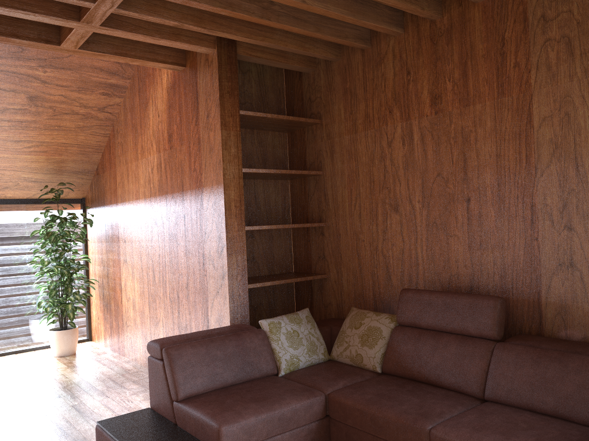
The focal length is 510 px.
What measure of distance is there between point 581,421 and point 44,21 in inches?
124

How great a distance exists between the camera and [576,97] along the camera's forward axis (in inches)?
92.4

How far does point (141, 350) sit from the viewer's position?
14.5ft

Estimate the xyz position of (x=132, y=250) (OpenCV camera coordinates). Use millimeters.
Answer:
(-1501, 240, 4496)

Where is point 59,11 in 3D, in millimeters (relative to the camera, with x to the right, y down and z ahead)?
(-1270, -1109, 2661)

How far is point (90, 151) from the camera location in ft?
16.2

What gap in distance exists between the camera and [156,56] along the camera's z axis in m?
3.43

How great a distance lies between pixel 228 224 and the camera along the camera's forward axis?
3228mm

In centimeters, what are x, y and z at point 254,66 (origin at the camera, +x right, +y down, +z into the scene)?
(-37, -120, 389)

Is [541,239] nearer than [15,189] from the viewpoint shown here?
Yes

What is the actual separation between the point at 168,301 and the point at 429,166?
222 centimetres

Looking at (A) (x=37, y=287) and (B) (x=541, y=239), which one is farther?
(A) (x=37, y=287)

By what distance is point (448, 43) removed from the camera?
113 inches

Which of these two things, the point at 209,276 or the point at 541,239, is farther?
the point at 209,276

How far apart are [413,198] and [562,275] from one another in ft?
3.17

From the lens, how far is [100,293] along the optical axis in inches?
207

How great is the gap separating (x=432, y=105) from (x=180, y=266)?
2077 millimetres

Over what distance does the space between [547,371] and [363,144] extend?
1.82 meters

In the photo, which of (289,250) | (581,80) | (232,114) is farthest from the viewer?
(289,250)

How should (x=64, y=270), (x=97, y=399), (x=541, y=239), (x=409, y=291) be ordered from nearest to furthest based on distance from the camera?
(x=541, y=239), (x=409, y=291), (x=97, y=399), (x=64, y=270)

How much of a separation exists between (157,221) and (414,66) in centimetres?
227

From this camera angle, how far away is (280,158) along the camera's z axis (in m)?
4.03

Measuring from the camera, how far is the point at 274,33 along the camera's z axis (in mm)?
3194
